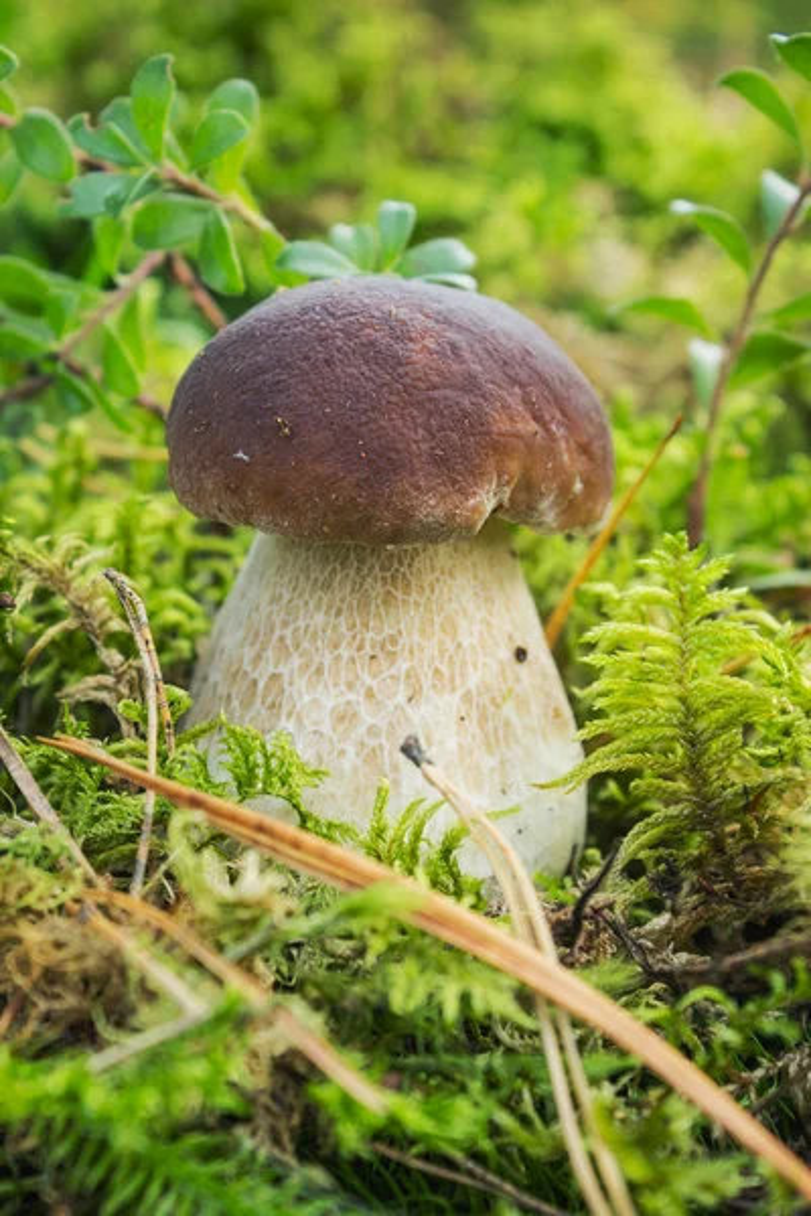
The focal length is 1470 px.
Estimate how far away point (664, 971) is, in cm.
17.2
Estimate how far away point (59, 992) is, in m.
0.16
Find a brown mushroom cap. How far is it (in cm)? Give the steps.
Pixel: (388, 418)
Endpoints: (173, 410), (607, 430)
Apparent size = √((607 − 173)² + (430 − 410)²) = 434 px
True size ≈ 5.8 cm
Depth = focal length × true size ÷ apparent size = 1470 × 5.8 ÷ 434 = 19.6 cm
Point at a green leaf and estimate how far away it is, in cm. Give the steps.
Pixel: (153, 102)
Endpoints: (153, 155), (155, 55)
Apparent size = √((155 − 153)² + (155 − 55)²) = 100 px
True size ≈ 1.5 cm
Depth = focal length × true size ÷ apparent size = 1470 × 1.5 ÷ 100 = 22.1 cm
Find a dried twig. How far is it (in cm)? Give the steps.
Pixel: (153, 710)
Endpoints: (116, 572), (140, 888)
Apparent size = √((140 − 116)² + (888 − 572)²) = 317 px
True size ≈ 4.3 cm
Depth = focal length × true size ÷ apparent size = 1470 × 4.3 ÷ 317 = 19.9 cm
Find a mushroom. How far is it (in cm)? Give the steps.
Pixel: (396, 540)
Endpoints: (339, 280), (473, 872)
Apparent size = √((473 − 339)² + (872 − 280)²) = 607 px
True size ≈ 8.5 cm
Depth = focal length × true size ÷ apparent size = 1470 × 8.5 ÷ 607 = 20.6 cm
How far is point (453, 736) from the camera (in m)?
0.21
